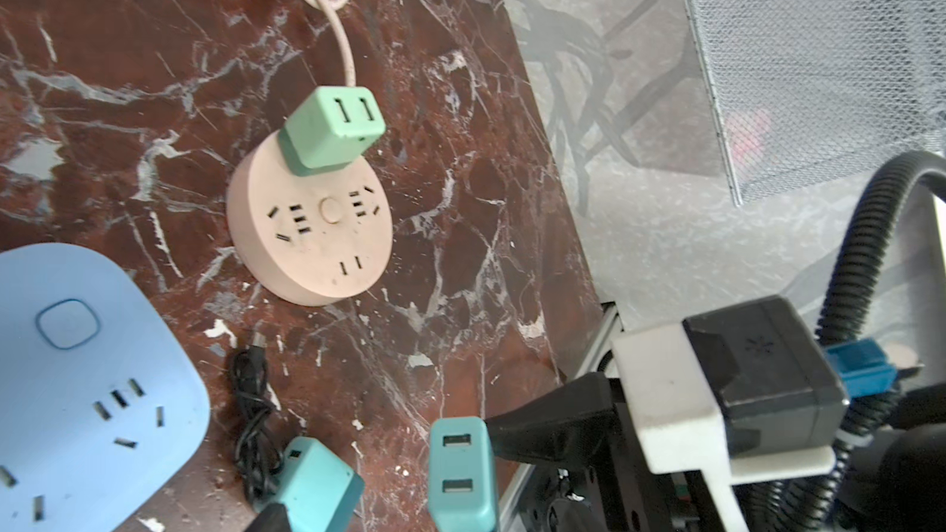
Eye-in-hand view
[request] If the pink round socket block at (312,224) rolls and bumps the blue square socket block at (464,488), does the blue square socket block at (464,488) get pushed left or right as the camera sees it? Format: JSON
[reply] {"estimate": "right"}
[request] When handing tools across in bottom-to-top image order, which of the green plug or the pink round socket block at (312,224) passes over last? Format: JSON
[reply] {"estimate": "the green plug"}
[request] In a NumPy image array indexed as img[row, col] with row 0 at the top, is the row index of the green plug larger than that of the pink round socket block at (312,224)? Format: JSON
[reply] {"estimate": "no"}
